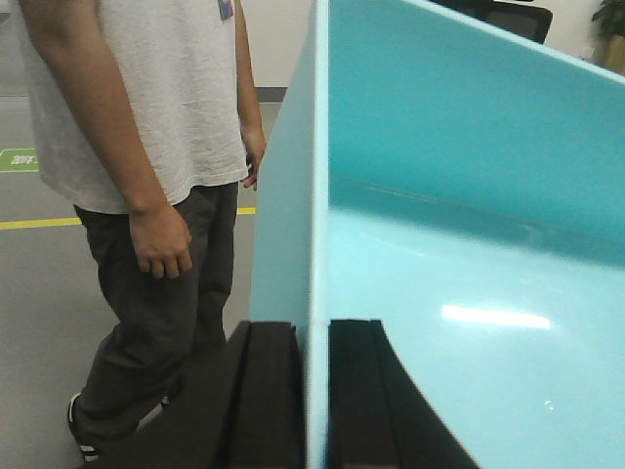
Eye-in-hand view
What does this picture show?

It shows a gripper's dark fingers around the edge of a large turquoise object, with a person standing nearby indoors.

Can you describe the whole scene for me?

A smooth, light turquoise object with a thin edge fills the right side of the view, with dark gripper fingers on either side of that edge. On the left, a person in a light grey T-shirt and dark trousers stands on a grey floor with a yellow line. Part of a dark chair and some plant leaves show at the top right.

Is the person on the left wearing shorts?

No, the person is wearing long dark trousers.

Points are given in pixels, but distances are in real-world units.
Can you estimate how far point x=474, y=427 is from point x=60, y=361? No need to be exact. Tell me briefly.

The estimated distance from point x=474, y=427 to point x=60, y=361 is 61 inches.

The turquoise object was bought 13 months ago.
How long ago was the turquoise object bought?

13 months ago

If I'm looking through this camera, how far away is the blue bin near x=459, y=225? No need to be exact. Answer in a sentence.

The camera is separated from the blue bin near x=459, y=225 by 10 inches.

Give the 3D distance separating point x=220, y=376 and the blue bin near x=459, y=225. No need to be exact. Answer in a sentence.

The straight-line distance between point x=220, y=376 and the blue bin near x=459, y=225 is 8 inches.

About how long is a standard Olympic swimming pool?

50 metres

